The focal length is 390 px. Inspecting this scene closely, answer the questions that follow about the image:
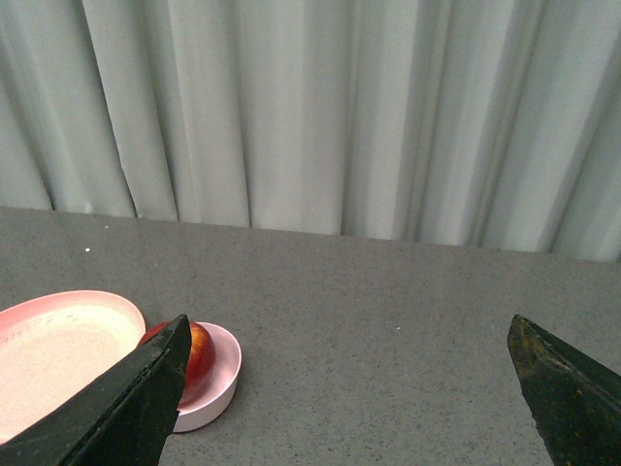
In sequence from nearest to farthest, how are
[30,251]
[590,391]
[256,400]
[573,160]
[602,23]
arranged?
[590,391] < [256,400] < [602,23] < [573,160] < [30,251]

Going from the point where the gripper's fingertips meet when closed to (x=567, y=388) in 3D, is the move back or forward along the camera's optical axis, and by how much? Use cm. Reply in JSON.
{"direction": "back", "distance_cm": 2.1}

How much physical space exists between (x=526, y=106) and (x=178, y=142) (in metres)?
0.580

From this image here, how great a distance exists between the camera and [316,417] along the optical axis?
1.299 feet

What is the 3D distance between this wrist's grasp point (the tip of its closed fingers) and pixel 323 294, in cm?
47.1

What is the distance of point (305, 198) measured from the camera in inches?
27.21

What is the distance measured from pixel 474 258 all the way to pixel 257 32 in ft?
1.635

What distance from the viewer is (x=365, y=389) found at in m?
0.424

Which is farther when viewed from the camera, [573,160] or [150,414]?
[573,160]

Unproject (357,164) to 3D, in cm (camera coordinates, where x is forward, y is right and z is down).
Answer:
(67.6, 8.1, -12.8)

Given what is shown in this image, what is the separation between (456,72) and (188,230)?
0.529m

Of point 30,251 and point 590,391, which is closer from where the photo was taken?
point 590,391

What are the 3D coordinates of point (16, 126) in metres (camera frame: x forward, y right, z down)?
(0.696, -0.537, -0.202)

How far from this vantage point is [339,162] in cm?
66.0

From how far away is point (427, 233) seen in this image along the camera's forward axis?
74.3 cm

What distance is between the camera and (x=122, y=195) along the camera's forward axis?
74.4 cm

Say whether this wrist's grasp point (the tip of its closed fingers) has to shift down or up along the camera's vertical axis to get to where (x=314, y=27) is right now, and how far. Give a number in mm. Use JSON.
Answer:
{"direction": "up", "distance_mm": 317}

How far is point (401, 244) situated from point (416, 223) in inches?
2.93

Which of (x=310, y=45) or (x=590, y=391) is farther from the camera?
(x=310, y=45)

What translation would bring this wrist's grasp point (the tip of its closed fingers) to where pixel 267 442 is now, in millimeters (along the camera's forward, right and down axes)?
(274, -50, 177)

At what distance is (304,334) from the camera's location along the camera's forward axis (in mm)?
498

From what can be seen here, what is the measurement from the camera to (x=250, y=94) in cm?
61.8

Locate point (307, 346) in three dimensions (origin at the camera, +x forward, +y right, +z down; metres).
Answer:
(0.481, -0.005, 0.135)

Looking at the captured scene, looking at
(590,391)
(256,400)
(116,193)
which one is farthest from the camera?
(116,193)

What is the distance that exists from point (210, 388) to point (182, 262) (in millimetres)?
272

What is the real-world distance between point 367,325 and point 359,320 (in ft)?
0.042

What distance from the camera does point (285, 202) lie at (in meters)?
0.708
